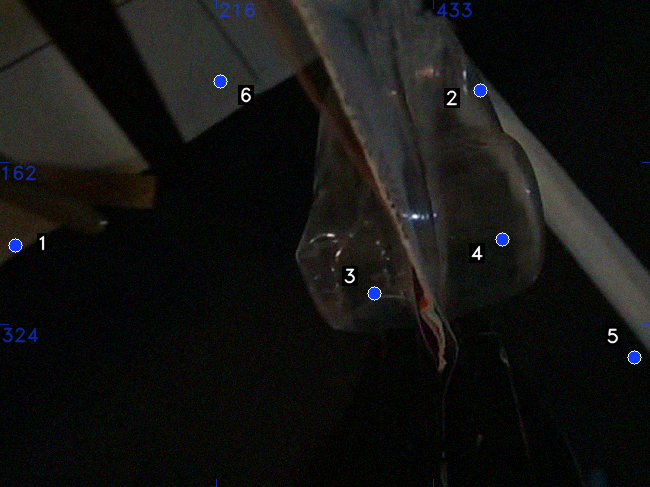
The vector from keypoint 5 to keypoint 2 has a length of 26.0 inches.
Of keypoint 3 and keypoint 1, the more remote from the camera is keypoint 1.
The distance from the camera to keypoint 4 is 4.2 inches.
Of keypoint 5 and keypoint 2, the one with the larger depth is keypoint 5.
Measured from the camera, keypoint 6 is 28.4 inches away.
